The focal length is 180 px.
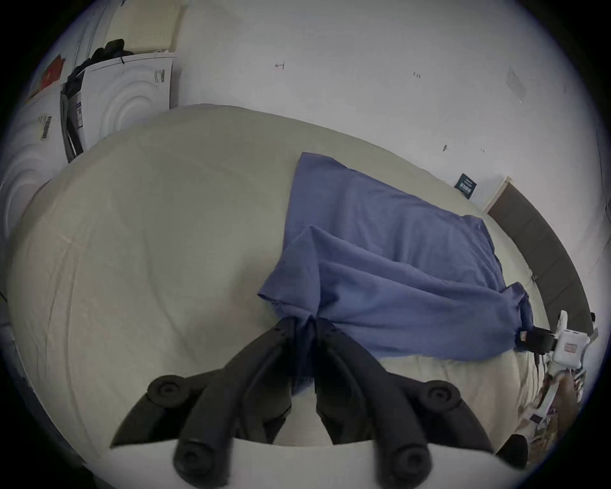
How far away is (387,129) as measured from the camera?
74.9 cm

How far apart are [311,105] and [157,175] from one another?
0.825 metres

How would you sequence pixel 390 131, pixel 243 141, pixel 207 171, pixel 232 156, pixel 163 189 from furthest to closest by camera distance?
1. pixel 390 131
2. pixel 243 141
3. pixel 232 156
4. pixel 207 171
5. pixel 163 189

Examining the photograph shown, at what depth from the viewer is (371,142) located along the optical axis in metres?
0.814

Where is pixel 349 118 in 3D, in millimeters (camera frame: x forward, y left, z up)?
(745, -219, 636)

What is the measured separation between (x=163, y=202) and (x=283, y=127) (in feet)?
1.656

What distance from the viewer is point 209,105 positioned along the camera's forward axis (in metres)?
0.676

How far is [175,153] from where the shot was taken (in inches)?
9.99

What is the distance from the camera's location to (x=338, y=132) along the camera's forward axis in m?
0.755

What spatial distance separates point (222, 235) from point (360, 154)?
51.8 centimetres

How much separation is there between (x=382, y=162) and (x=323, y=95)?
1.639ft

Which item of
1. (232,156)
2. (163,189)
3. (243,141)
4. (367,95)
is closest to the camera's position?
(163,189)

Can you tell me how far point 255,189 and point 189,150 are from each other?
19.2 centimetres

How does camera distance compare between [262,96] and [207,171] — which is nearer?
[207,171]

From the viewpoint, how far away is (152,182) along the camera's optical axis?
19.0 cm

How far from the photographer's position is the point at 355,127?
2.531ft

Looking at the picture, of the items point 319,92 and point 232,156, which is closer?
point 232,156

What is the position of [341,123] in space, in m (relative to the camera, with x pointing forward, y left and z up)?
(0.767, -0.180, 0.619)

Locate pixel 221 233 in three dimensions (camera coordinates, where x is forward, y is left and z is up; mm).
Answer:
(171, 86, 12)

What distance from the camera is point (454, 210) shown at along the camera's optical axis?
467 millimetres

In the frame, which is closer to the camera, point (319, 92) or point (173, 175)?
point (173, 175)

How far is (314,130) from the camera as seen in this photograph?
0.616 meters

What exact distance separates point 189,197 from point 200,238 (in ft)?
0.240
